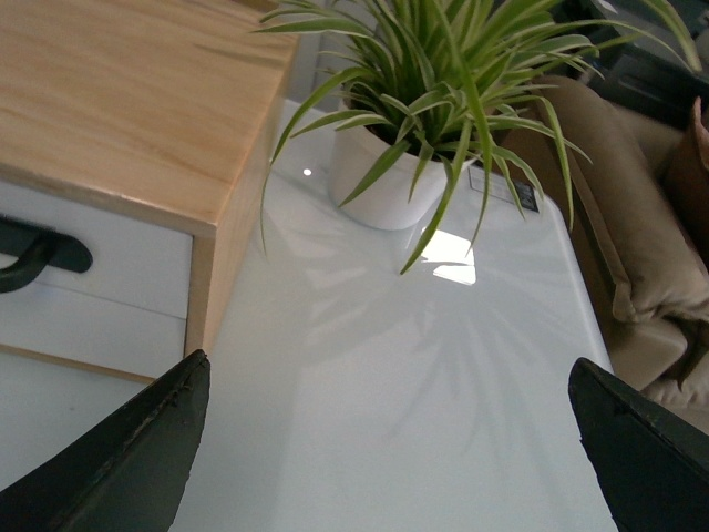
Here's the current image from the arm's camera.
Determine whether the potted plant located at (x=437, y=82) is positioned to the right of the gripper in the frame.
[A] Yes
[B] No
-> A
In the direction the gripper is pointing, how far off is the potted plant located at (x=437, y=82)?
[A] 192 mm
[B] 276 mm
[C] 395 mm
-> C
